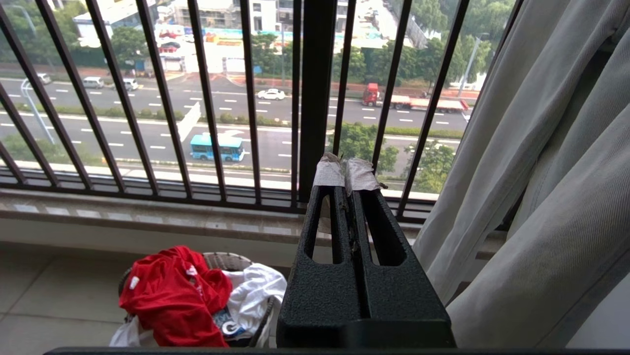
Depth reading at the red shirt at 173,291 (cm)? It's 81.1 cm away.
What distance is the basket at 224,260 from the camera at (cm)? The camera is 96.6 cm from the basket at 224,260.
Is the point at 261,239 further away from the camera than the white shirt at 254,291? Yes
